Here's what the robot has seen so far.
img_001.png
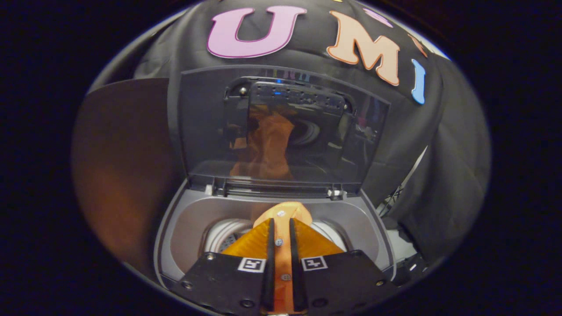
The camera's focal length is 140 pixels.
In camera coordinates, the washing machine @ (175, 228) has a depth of 5 in.
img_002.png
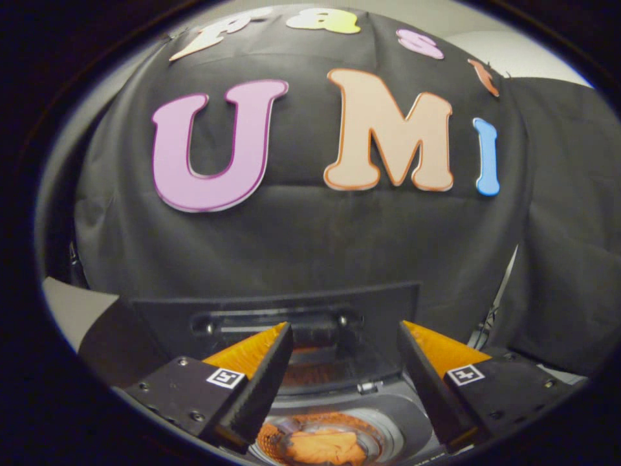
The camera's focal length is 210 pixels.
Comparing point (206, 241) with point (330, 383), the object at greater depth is point (206, 241).
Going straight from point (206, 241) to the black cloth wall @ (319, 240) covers 9 in.
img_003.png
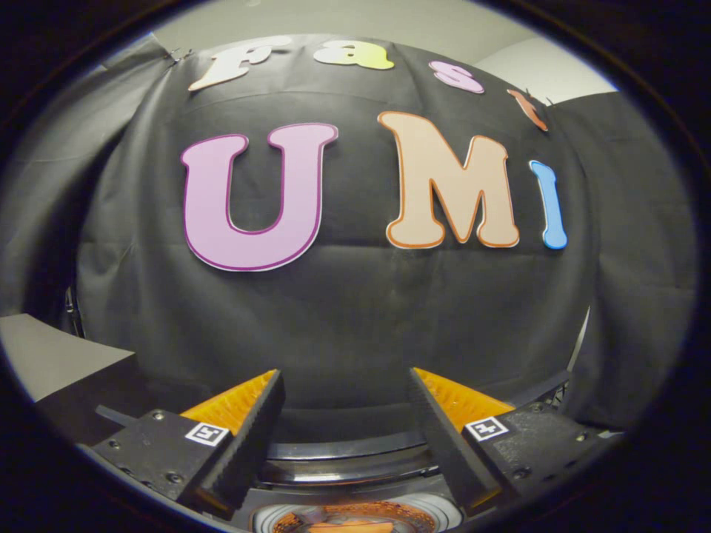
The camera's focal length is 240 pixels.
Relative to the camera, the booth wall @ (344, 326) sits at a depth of 12 in.
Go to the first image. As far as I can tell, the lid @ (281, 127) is 8 in from the camera.
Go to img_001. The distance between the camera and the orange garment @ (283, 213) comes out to 6 in.
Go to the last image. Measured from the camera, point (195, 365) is 11 in away.
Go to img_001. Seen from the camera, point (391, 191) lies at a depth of 29 in.
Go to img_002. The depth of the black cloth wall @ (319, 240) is 16 in.
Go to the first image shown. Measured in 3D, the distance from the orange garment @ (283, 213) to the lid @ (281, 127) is 5 in.
